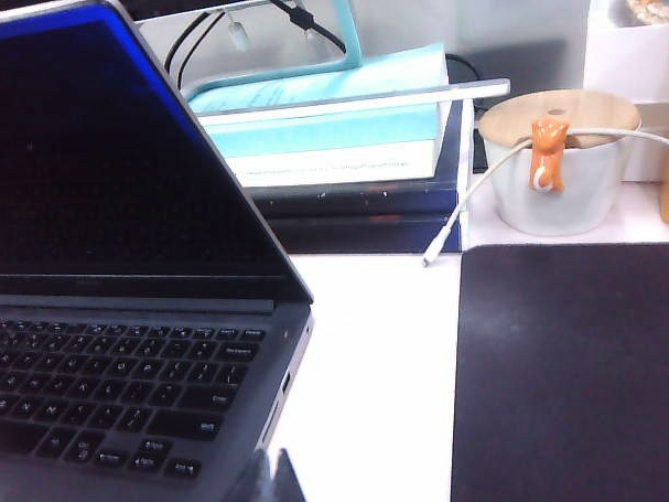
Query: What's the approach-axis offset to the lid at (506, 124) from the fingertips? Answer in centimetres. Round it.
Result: about 30 cm
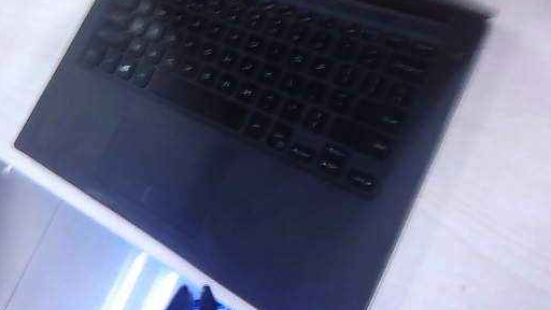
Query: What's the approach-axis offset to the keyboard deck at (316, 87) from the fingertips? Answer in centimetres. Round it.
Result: about 23 cm
